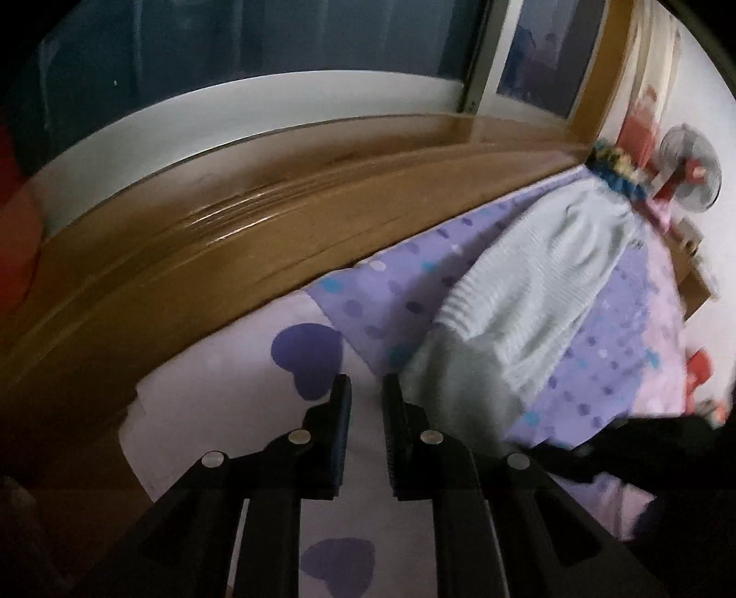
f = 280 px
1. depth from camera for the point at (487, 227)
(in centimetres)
28.2 cm
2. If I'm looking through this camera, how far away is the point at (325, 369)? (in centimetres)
16.4 cm
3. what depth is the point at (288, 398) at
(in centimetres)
14.9 cm
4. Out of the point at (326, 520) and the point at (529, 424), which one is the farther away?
the point at (529, 424)
